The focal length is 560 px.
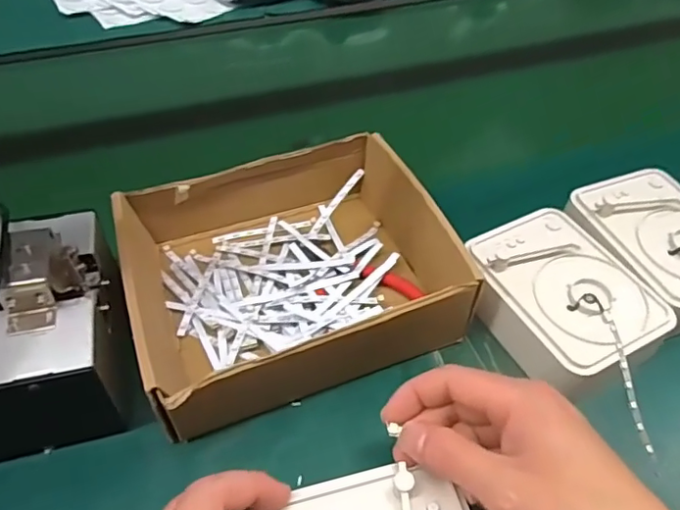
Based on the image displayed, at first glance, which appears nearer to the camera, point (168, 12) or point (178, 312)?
point (178, 312)

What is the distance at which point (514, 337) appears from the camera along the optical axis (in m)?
0.39

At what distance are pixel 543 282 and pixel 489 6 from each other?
0.66 m

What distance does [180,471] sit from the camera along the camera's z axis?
1.124ft

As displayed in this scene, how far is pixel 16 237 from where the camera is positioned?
32.6 cm

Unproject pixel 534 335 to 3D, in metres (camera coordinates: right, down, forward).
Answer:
(0.127, 0.053, 0.366)

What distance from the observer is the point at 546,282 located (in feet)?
1.27

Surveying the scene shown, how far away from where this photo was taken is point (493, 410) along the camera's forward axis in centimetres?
28.2

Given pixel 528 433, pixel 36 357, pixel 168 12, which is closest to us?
pixel 528 433

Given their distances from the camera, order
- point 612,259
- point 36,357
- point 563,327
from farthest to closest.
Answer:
point 612,259, point 563,327, point 36,357

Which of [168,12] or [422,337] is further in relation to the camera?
[168,12]

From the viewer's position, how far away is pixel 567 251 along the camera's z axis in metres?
0.40

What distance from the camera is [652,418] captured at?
1.237ft

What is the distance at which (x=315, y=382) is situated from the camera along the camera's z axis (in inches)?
14.81

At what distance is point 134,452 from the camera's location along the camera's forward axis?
1.144 feet

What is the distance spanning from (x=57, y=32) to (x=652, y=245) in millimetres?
732

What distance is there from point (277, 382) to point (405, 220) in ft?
0.54

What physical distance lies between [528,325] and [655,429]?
11.2 cm

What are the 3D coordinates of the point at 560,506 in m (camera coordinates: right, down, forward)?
(0.096, 0.109, 0.243)

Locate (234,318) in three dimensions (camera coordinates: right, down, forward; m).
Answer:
(-0.076, 0.046, 0.401)

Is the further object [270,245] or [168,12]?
[168,12]

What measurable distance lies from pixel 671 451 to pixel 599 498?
164 mm

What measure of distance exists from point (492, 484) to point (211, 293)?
0.25 m
